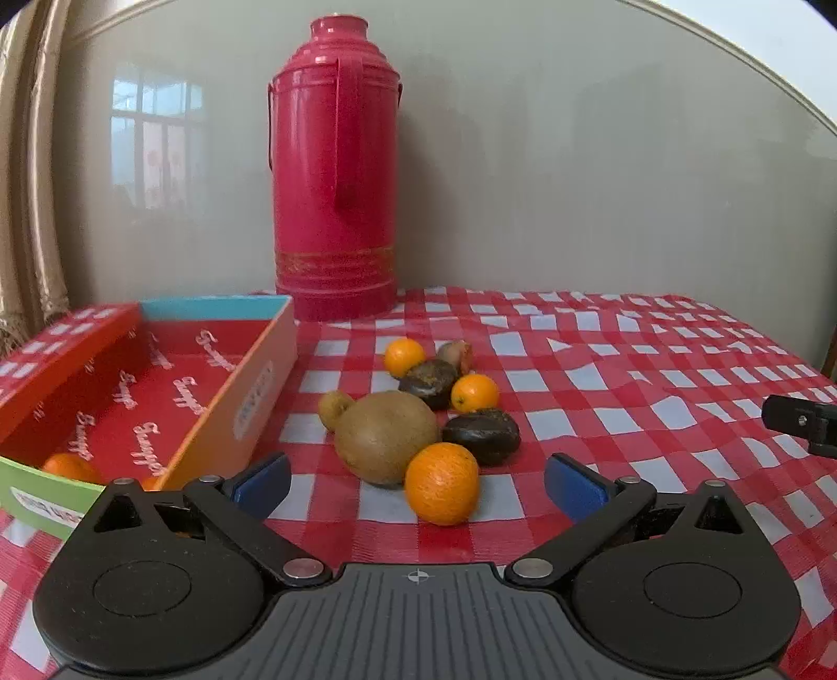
To focus on the tall red thermos flask instead of the orange at column 443, row 475, should a photographer set the lens nearer or farther?
(A) farther (B) nearer
Answer: (A) farther
A laser rangefinder at the camera fires one pulse that strikes both the tall red thermos flask and the orange at column 443, row 475. Does the reflection off the tall red thermos flask come back earlier?
(A) yes (B) no
Answer: (B) no
Tearing strips off a print of this image starting at its bottom, which of the tall red thermos flask or the orange at column 443, row 475 is torn away first?
(A) the orange (B) the tall red thermos flask
Answer: (A) the orange
